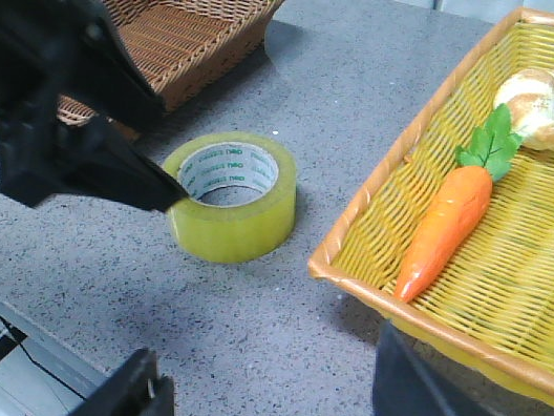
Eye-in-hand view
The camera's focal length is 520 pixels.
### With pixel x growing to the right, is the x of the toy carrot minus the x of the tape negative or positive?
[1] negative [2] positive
[2]

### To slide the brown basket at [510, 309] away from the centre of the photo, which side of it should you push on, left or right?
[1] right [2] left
[2]

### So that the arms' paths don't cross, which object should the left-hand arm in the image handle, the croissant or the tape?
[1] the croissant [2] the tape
[2]

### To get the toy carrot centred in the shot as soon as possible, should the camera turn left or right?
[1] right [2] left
[1]

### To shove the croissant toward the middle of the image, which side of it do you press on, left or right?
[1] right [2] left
[1]

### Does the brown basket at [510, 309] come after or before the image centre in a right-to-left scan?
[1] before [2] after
[1]

